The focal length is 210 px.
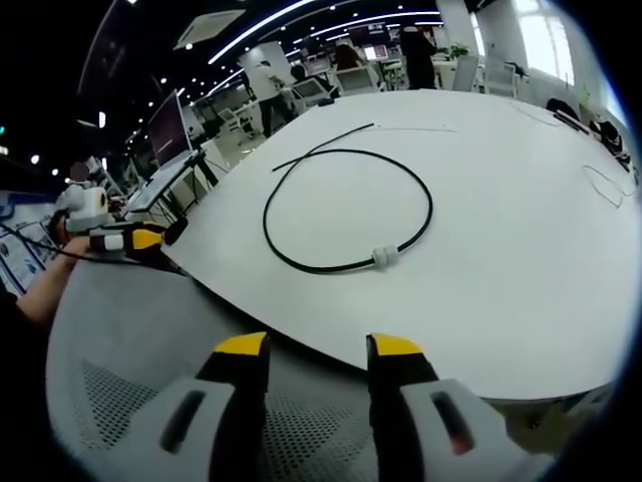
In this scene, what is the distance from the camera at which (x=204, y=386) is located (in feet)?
0.18

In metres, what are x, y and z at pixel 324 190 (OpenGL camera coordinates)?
(0.009, 0.104, -0.414)

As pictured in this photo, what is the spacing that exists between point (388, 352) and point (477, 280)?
0.19 metres

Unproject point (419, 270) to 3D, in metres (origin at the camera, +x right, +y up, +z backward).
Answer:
(0.121, -0.034, -0.236)

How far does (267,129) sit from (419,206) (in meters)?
4.40

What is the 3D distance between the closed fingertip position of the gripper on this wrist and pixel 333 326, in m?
0.11

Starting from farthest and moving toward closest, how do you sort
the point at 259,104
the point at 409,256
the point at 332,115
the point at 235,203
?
the point at 259,104 → the point at 332,115 → the point at 235,203 → the point at 409,256

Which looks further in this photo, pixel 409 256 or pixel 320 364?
pixel 409 256

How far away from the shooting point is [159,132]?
578mm

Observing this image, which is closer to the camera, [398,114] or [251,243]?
[251,243]

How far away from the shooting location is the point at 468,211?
0.854 feet

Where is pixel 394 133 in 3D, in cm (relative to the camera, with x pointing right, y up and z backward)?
(20.4, 29.9, -49.8)

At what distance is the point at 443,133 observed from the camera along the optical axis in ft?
1.41

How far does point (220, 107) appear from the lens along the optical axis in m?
4.55

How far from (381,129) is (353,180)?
27.7 cm

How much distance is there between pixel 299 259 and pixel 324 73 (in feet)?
12.56

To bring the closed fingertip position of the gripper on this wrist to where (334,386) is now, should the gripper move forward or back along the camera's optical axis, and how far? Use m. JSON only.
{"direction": "forward", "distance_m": 0.053}

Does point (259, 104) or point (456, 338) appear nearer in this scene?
point (456, 338)

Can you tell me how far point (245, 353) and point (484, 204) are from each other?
35.9 cm

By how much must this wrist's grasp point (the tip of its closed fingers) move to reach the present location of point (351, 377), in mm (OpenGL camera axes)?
(29, -78, -61)

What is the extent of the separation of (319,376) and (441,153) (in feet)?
1.52

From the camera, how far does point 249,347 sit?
0.09 meters

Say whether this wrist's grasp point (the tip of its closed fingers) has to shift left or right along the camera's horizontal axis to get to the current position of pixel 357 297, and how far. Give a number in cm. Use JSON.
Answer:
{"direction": "right", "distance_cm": 4.0}

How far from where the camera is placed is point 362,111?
2.324ft

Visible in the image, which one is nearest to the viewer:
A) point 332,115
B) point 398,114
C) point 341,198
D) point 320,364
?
point 320,364

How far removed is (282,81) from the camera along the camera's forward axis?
3000 millimetres

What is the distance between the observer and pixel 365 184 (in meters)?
0.38
